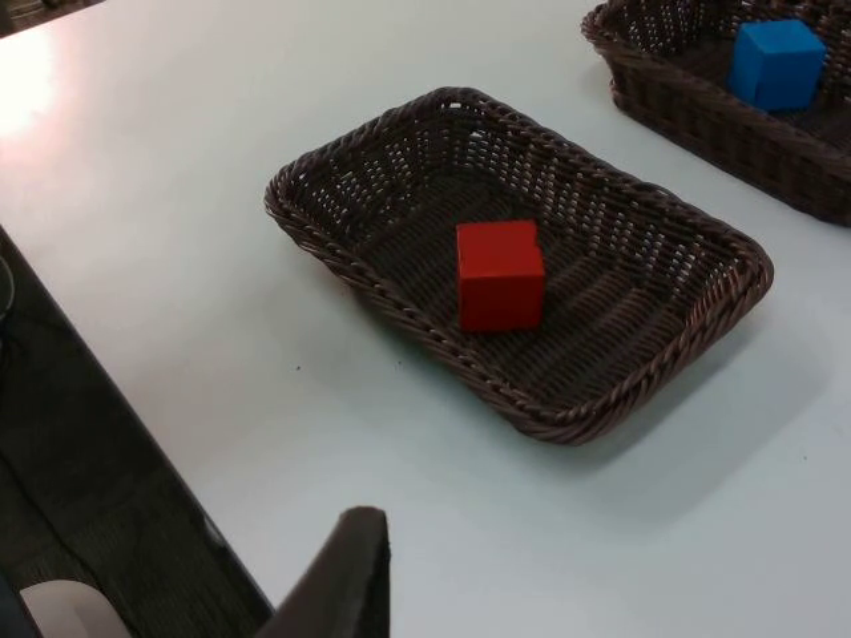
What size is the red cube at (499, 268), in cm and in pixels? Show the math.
Real size ~ 6.8 cm
Endpoints: (496, 222), (504, 331)
Size in the image = sqrt((504 - 496)**2 + (331 - 222)**2) = 109 px
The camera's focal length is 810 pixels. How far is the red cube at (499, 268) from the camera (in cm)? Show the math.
Depth = focal length * real size / size in the image = 810 * 6.8 / 109 = 50.5 cm
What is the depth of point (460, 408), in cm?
48.6
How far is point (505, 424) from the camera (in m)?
0.477
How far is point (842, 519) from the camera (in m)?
0.426
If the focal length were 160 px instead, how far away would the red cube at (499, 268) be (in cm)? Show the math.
Depth = focal length * real size / size in the image = 160 * 6.8 / 109 = 10.0 cm
